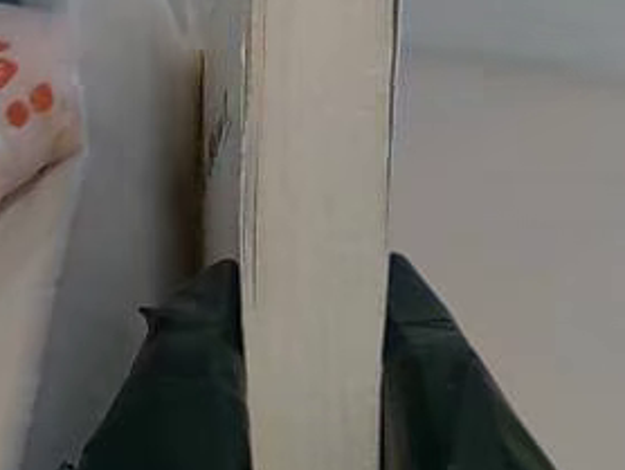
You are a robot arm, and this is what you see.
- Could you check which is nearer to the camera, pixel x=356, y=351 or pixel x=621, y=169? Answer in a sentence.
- Pixel x=356, y=351 is closer to the camera.
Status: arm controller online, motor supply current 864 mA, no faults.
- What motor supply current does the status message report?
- The status message reports a motor supply current of 864 mA.
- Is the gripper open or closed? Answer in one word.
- Open
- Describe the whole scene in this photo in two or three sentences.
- Two dark gripper fingers reach up from the bottom of the view on either side of a long, cream-coloured object with thin lines along its edges, which looks like the page side of a book. Pale grey and beige surfaces surround it. At the upper left is part of a whitish item with orange-red spots.
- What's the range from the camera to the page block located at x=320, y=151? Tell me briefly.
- Depth: 7.7 cm.
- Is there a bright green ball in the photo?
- No, there is no bright green ball in the photo.
